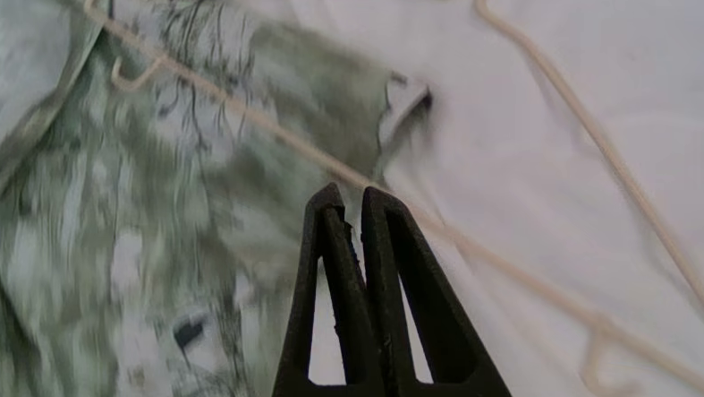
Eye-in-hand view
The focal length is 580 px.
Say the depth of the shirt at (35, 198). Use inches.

Depth: 14.1 inches.

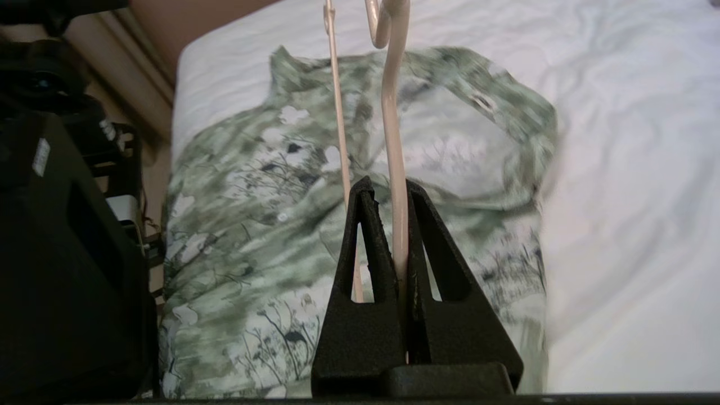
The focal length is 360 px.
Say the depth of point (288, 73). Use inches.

Depth: 22.9 inches.

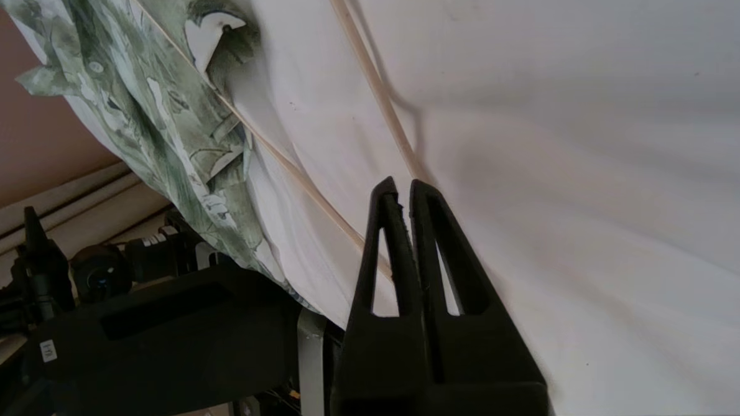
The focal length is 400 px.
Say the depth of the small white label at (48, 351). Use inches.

Depth: 16.1 inches.

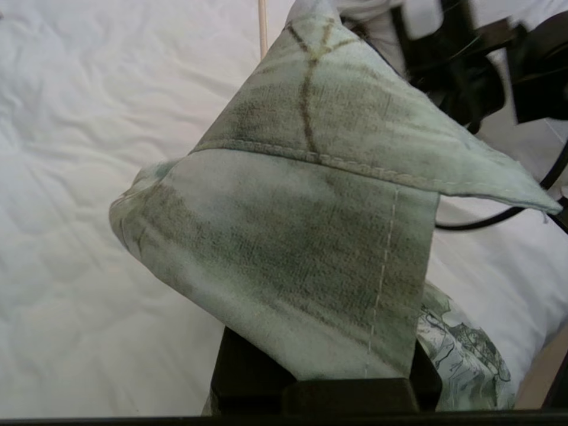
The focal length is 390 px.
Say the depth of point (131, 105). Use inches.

Depth: 20.1 inches.

